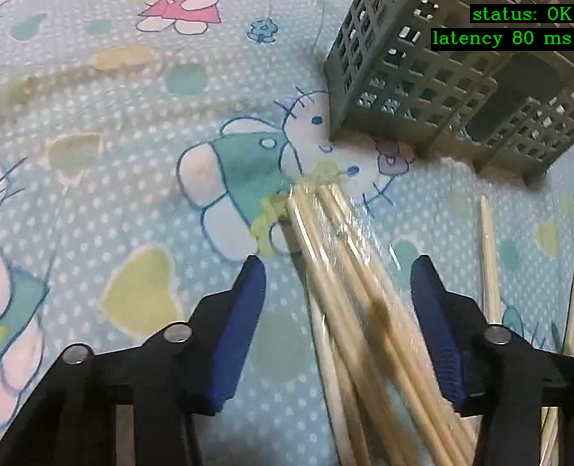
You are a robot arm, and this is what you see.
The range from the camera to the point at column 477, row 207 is 7.7 inches.
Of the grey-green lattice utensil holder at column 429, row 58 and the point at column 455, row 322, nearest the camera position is the point at column 455, row 322.
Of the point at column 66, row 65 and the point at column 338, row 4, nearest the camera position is the point at column 66, row 65.
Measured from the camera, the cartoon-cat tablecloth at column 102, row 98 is 5.8 inches away.
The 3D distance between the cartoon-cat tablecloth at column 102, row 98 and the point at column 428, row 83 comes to 6.3 inches.
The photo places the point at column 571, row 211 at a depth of 9.1 inches.
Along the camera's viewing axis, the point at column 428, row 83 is 6.1 inches out.
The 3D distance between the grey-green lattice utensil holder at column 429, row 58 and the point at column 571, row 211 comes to 8.0 inches.
